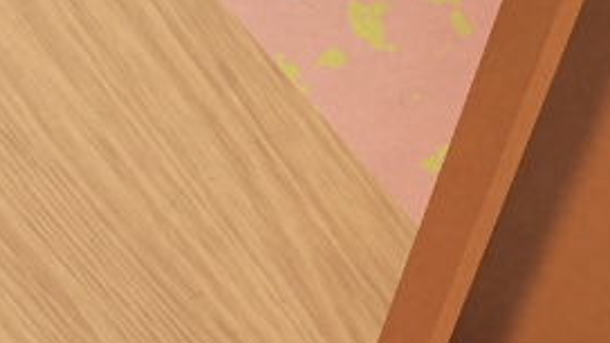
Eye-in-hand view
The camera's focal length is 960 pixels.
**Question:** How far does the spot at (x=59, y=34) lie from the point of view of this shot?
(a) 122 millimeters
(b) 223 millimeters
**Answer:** b

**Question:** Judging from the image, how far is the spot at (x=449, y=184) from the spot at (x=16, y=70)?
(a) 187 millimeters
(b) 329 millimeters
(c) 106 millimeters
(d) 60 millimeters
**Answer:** c

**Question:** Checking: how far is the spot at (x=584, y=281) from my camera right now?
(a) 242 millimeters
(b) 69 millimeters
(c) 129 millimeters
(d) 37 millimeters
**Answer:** a

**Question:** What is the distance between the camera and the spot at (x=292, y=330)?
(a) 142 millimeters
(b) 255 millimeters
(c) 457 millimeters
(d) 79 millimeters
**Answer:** b

